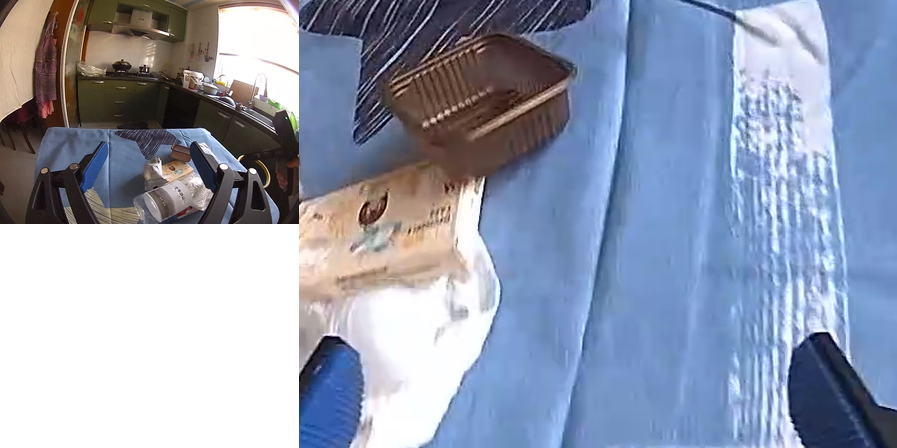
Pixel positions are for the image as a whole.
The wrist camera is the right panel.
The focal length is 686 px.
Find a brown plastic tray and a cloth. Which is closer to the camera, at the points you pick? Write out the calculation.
Brown plastic tray: at (480, 99), depth ≈ 28.3 cm
Cloth: at (794, 222), depth ≈ 21.8 cm
Comparison: 21.8 < 28.3
Closer: cloth
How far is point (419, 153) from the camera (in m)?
0.32
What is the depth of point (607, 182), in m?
0.26
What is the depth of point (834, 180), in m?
0.22
